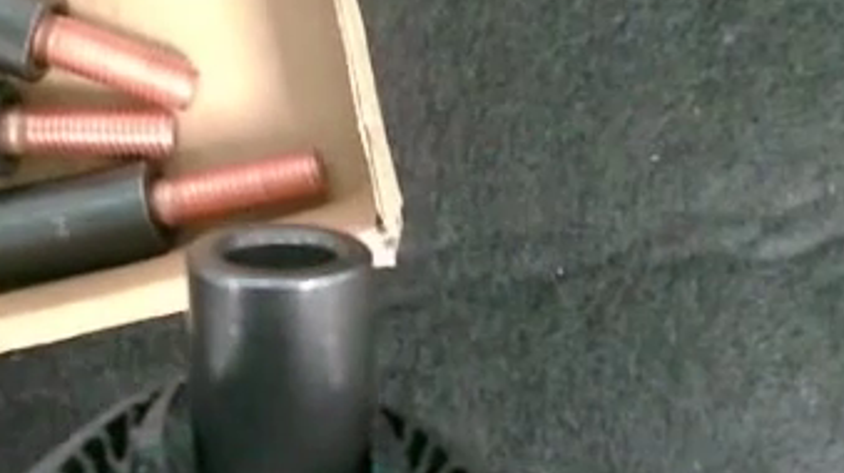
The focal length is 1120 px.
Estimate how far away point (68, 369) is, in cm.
23.1
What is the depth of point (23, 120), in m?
0.209
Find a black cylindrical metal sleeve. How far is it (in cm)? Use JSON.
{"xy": [277, 295], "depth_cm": 11.3}
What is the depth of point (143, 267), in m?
0.205
